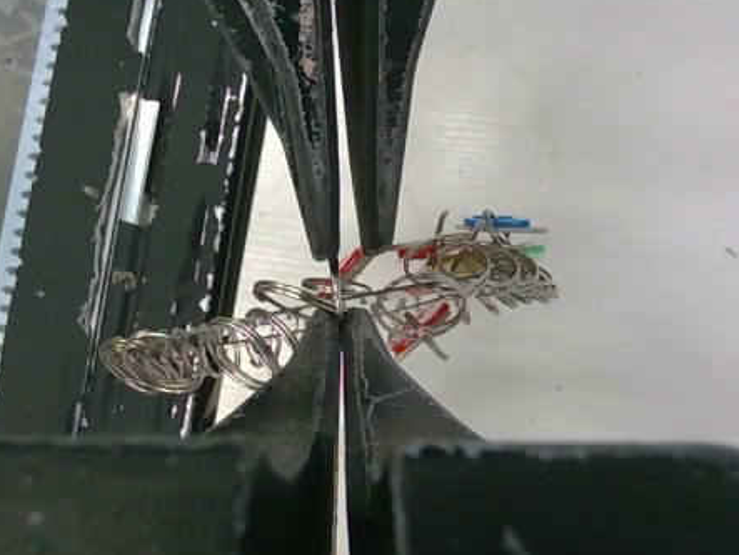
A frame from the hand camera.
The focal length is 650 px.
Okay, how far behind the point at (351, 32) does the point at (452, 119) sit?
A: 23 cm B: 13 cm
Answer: A
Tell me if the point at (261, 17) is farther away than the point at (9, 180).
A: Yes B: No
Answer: B
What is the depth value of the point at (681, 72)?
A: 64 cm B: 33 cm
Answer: B
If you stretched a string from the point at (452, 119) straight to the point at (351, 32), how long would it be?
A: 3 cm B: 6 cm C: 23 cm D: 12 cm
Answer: C
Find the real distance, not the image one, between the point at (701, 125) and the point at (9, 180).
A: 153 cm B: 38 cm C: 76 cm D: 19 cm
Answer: B
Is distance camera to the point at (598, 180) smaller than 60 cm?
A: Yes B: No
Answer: A
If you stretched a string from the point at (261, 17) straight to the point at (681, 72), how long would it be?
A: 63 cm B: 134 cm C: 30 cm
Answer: C
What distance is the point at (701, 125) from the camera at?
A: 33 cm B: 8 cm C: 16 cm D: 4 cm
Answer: A
